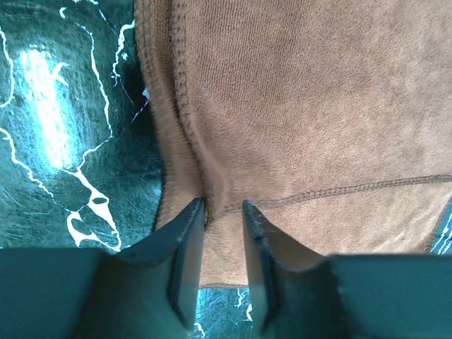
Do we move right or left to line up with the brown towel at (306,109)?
right

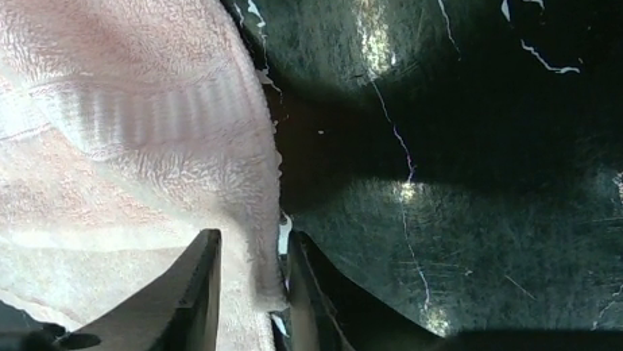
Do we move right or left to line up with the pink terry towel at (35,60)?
left

